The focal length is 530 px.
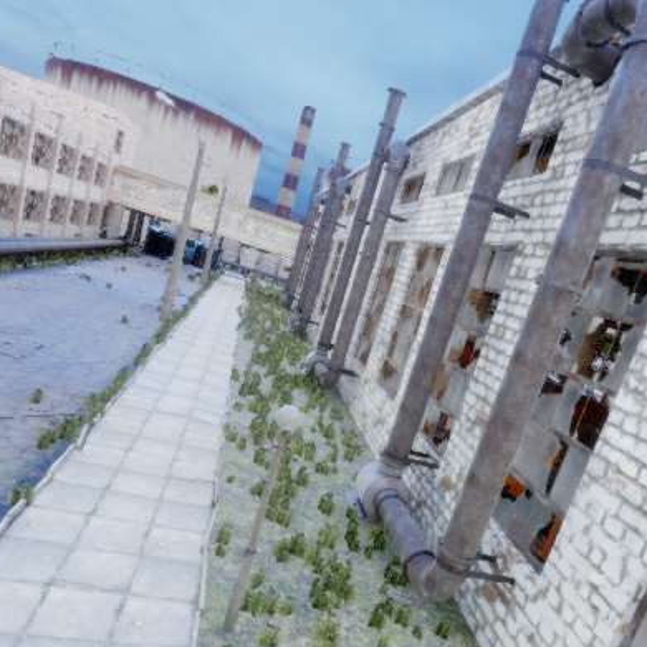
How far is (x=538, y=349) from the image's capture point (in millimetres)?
7407

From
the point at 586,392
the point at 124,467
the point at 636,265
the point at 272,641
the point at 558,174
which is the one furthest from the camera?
the point at 586,392

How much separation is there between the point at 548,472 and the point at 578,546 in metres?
6.70

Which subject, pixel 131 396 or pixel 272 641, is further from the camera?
pixel 131 396

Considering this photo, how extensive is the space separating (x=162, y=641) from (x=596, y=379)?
76.5m

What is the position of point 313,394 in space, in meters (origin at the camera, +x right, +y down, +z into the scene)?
(-0.34, 2.92, 21.01)

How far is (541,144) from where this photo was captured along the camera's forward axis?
18.2m

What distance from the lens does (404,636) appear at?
803 cm

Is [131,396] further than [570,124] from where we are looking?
Yes

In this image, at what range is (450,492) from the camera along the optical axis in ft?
35.7

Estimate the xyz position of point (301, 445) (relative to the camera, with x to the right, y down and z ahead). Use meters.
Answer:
(-0.57, 3.45, 14.48)

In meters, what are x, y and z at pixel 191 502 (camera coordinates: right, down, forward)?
(-2.68, 3.68, 10.67)

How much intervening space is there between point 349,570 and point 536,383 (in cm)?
472

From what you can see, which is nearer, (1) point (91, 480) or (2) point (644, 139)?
(1) point (91, 480)

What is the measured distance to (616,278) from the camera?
34831 mm

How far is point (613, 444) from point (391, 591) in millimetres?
4949

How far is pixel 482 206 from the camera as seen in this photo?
11.1 m

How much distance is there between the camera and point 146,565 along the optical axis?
327 inches

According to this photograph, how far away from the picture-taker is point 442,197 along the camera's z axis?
1720cm

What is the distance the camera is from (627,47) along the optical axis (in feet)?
23.6

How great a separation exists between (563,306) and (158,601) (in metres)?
7.27

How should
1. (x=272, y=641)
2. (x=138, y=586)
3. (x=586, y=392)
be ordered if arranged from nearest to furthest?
(x=272, y=641), (x=138, y=586), (x=586, y=392)

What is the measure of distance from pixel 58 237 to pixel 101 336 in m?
22.3
